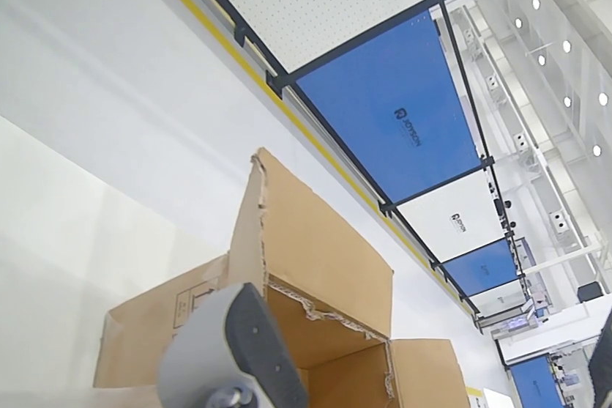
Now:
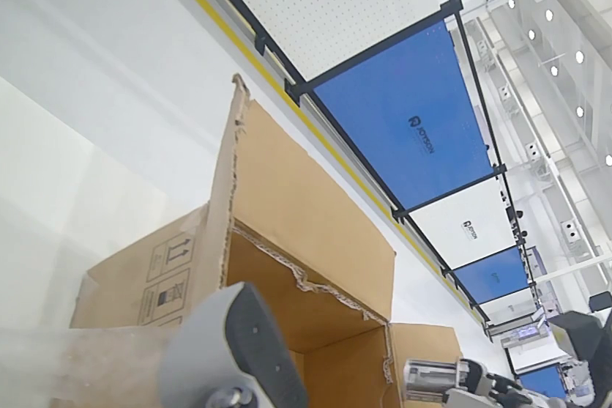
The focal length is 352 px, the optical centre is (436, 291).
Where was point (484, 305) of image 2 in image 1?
[474, 297]
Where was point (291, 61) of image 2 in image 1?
[272, 53]
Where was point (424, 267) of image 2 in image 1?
[413, 261]
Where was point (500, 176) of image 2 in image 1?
[488, 167]
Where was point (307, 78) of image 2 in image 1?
[289, 69]
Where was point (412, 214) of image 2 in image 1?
[400, 207]
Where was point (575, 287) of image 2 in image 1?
[564, 277]
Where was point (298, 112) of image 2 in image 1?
[281, 105]
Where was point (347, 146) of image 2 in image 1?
[332, 139]
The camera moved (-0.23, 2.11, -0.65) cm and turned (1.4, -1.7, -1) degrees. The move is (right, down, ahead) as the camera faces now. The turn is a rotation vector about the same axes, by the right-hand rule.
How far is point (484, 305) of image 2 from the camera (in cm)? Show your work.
Same point in image 1: (474, 297)
Lens distortion: small
Corrected for the turn = (474, 297) rotated by (-1.4, 1.7, 1) degrees = (484, 306)
Parallax in y = 306 - 305 = 1 px, too small to triangulate
Depth by eye: about 524.1 cm
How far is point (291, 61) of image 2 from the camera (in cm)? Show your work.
Same point in image 1: (272, 53)
Lens distortion: too large to triangulate
Depth by eye: about 200.4 cm
